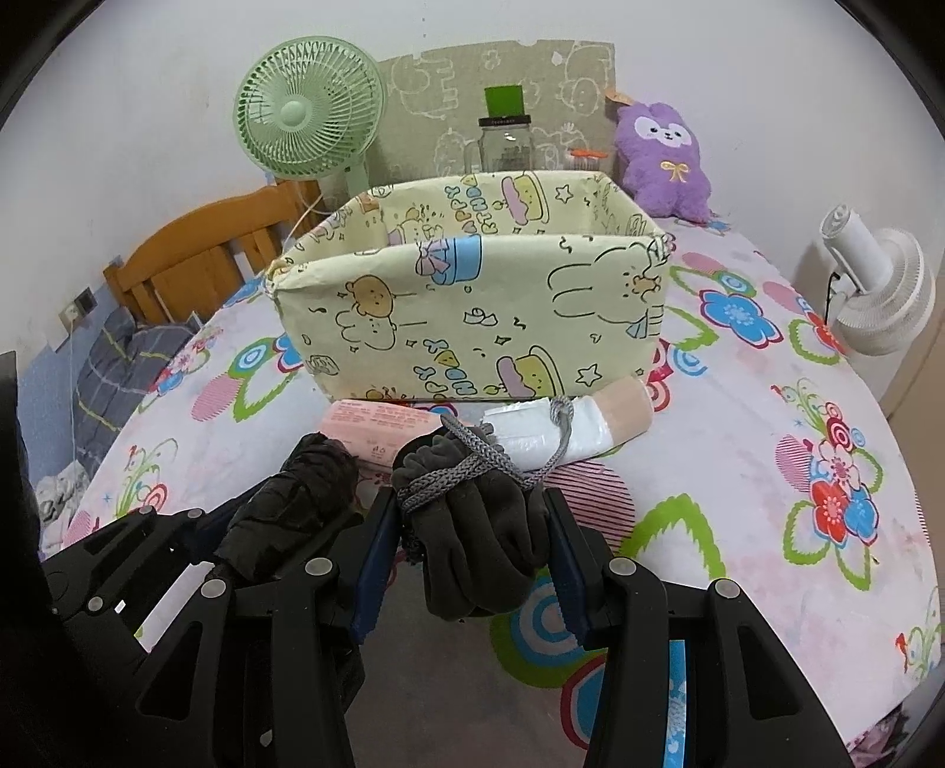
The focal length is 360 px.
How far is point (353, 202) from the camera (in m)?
0.236
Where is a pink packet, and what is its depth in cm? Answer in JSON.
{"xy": [372, 430], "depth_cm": 17.9}
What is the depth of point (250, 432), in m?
0.222
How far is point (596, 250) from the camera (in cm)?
13.0
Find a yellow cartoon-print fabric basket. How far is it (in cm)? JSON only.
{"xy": [484, 286], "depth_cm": 14.9}
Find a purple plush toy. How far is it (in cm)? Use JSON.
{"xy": [664, 177], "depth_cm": 37.1}
